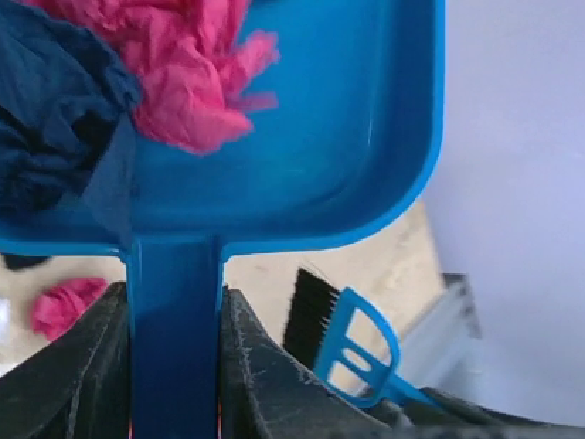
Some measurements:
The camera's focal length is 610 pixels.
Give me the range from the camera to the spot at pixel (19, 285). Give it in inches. 16.5
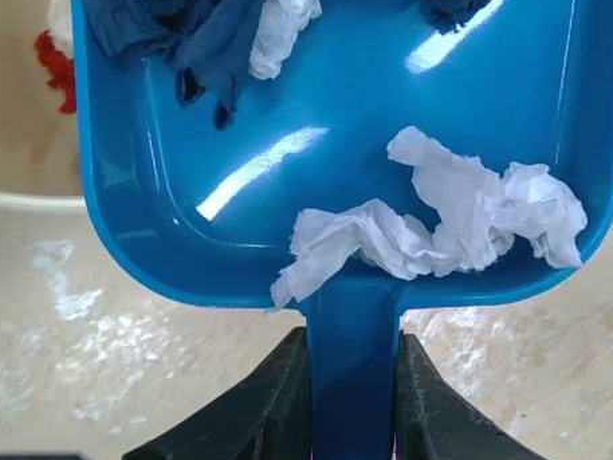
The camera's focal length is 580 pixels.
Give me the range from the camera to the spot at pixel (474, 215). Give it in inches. 4.6
